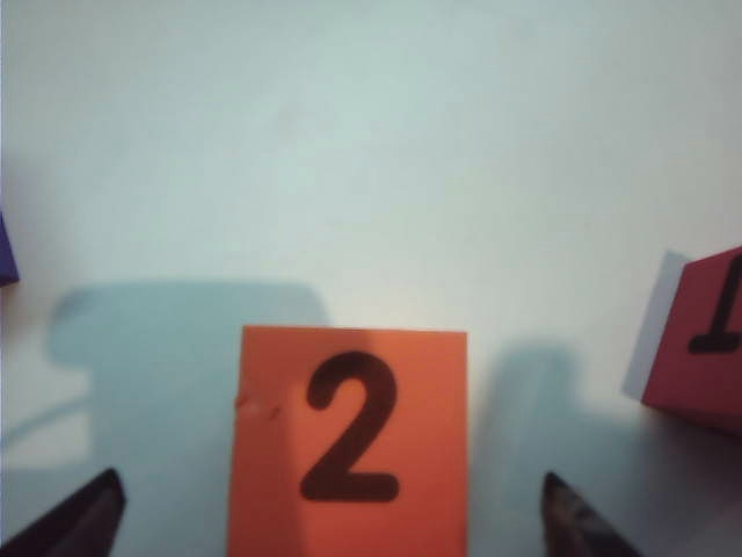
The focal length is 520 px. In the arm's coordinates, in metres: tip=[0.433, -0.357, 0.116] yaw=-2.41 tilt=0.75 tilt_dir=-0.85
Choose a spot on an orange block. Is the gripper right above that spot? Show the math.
Orange block: pixel (349, 458)
Where the gripper would land: (335, 479)
Error right in the image ≈ 0.003 m
Error up in the image ≈ 0.003 m
Image right, in the arm's axes = (cos(yaw), sin(yaw)) = (cos(-2.41), sin(-2.41)) = (-0.744, -0.668)
Image up, in the arm's axes = (-sin(yaw), cos(yaw)) = (0.668, -0.744)
Move = error right × image right + error up × image up = 0.003 × (-0.744, -0.668) + 0.003 × (0.668, -0.744) = (0.000, -0.004) m
Goal = tip + move = (0.433, -0.357) + (0.000, -0.004) = (0.433, -0.361) m
Distance to move = √(0.000² + (-0.004)²) = 0.004 m
Lined up (within 0.02 m)? 0.004 < 0.02, so yes
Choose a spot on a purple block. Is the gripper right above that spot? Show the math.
Purple block: pixel (8, 272)
Where the gripper would land: (335, 479)
Error right in the image ≈ -0.104 m
Error up in the image ≈ 0.052 m
Image right, in the arm's axes = (cos(yaw), sin(yaw)) = (cos(-2.41), sin(-2.41)) = (-0.744, -0.668)
Image up, in the arm's axes = (-sin(yaw), cos(yaw)) = (0.668, -0.744)
Move = error right × image right + error up × image up = -0.104 × (-0.744, -0.668) + 0.052 × (0.668, -0.744) = (0.112, 0.031) m
Goal = tip + move = (0.433, -0.357) + (0.112, 0.031) = (0.545, -0.326) m
Distance to move = √(0.112² + 0.031²) = 0.116 m
Lined up (within 0.02 m)? 0.116 ≥ 0.02, so no
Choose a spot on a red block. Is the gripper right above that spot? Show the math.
Red block: pixel (693, 383)
Where the gripper would land: (335, 479)
Error right in the image ≈ 0.096 m
Error up in the image ≈ 0.023 m
Image right, in the arm's axes = (cos(yaw), sin(yaw)) = (cos(-2.41), sin(-2.41)) = (-0.744, -0.668)
Image up, in the arm's axes = (-sin(yaw), cos(yaw)) = (0.668, -0.744)
Move = error right × image right + error up × image up = 0.096 × (-0.744, -0.668) + 0.023 × (0.668, -0.744) = (-0.056, -0.081) m
Goal = tip + move = (0.433, -0.357) + (-0.056, -0.081) = (0.377, -0.438) m
Distance to move = √((-0.056)² + (-0.081)²) = 0.098 m
Lined up (within 0.02 m)? 0.098 ≥ 0.02, so no
